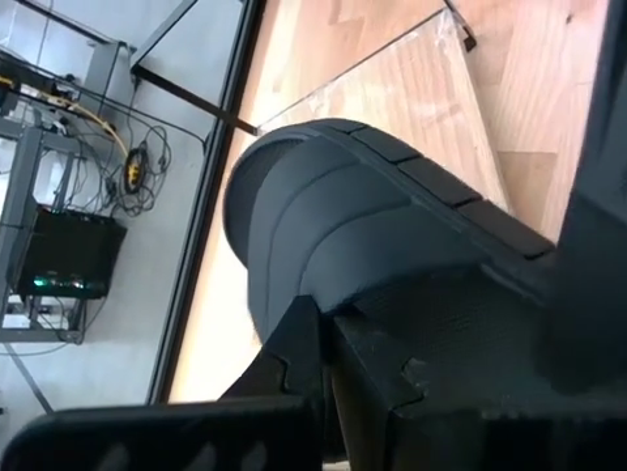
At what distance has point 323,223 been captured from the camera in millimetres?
110

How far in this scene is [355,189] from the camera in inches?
4.50

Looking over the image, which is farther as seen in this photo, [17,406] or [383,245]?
[17,406]

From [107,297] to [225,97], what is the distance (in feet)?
7.519

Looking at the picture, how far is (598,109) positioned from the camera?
0.245ft

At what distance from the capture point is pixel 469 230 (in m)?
0.103

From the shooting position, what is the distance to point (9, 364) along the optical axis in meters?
3.266

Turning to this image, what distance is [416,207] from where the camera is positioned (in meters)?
0.107

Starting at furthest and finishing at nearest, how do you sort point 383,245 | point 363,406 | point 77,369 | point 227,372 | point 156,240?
point 77,369
point 156,240
point 227,372
point 383,245
point 363,406

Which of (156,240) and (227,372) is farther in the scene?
(156,240)

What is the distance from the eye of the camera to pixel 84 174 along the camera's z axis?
8.571ft

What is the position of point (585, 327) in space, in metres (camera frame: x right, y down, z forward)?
(0.052, 0.018, 0.084)

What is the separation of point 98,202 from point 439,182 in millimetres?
2815

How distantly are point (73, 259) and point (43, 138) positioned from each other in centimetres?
75.0

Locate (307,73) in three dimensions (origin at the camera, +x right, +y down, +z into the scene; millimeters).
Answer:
(-7, -173, 454)

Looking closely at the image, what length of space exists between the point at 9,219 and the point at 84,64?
1432 millimetres

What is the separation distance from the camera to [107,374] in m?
2.282

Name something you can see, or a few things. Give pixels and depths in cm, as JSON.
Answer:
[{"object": "wide strap", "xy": [362, 224], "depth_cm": 10.4}]
